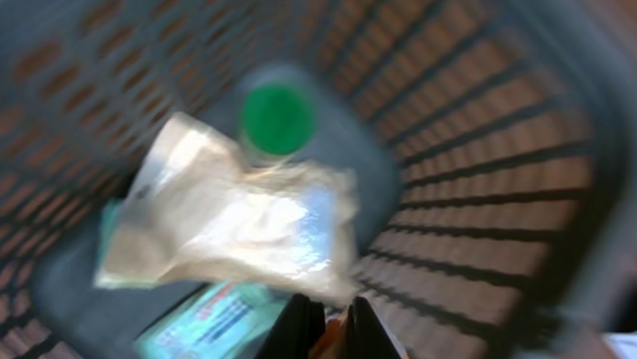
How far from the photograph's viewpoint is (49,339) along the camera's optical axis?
295 mm

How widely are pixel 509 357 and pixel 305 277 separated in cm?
20.3

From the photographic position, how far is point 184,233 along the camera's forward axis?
1.074ft

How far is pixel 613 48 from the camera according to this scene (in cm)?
21.1

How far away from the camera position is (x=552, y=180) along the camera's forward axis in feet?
0.783

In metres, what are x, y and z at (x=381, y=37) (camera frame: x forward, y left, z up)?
(0.326, -0.057, 0.129)

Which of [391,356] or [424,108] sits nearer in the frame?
[391,356]

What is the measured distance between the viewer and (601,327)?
1.676 ft

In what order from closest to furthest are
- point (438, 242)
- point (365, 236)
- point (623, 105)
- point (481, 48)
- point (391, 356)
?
point (391, 356), point (623, 105), point (481, 48), point (438, 242), point (365, 236)

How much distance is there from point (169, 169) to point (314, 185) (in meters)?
0.138

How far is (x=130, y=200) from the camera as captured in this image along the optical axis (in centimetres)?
33.2

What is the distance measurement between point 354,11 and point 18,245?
33.1cm

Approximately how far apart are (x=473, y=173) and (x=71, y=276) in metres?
0.382

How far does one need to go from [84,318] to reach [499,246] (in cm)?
36.0

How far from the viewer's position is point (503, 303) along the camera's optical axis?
8.03 inches

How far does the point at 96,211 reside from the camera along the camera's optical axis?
13.31 inches

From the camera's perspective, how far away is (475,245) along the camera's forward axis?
25.8 cm

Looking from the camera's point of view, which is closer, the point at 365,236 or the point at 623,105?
the point at 623,105

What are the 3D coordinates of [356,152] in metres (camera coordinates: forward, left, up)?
(0.420, -0.044, 0.031)

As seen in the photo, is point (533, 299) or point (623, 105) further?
point (623, 105)

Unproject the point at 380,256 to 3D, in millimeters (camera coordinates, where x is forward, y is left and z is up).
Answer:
(365, -63, -79)

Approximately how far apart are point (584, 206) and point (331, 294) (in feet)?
0.743

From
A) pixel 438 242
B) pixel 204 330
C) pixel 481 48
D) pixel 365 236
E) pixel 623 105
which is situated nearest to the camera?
pixel 623 105
